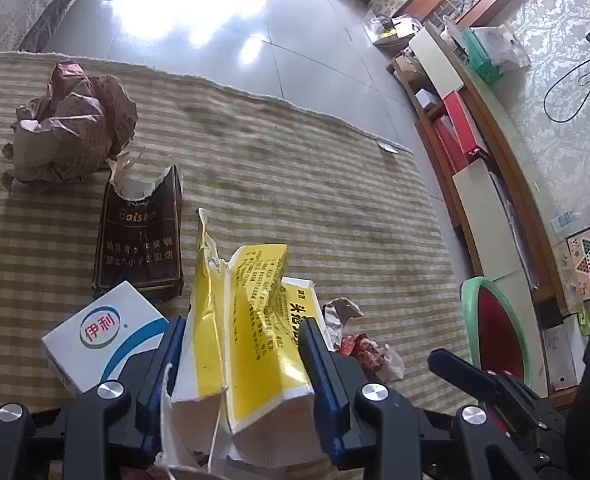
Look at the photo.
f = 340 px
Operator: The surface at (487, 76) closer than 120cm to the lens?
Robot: Nope
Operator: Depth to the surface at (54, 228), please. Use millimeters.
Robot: Around 157mm.
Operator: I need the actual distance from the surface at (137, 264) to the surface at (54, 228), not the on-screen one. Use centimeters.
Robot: Just about 5.7cm.
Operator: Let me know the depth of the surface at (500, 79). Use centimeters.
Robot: It's roughly 150.2cm from the lens.
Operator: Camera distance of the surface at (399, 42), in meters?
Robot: Close to 1.839m.
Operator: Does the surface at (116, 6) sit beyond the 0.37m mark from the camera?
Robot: Yep
